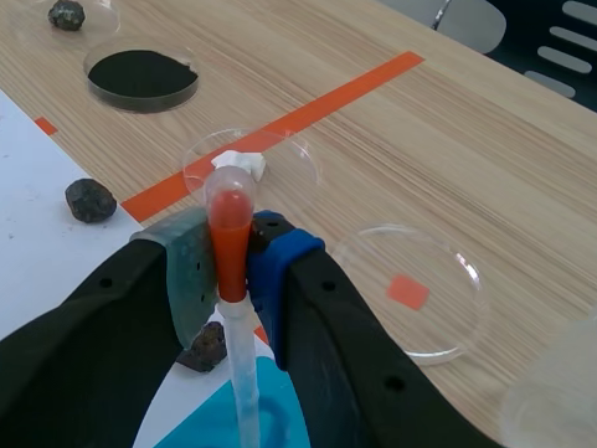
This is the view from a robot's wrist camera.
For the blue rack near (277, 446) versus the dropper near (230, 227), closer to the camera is the dropper.
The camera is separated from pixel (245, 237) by 10.6 cm.
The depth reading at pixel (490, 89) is 44.9 cm.
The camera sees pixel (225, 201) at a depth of 9.8 cm.
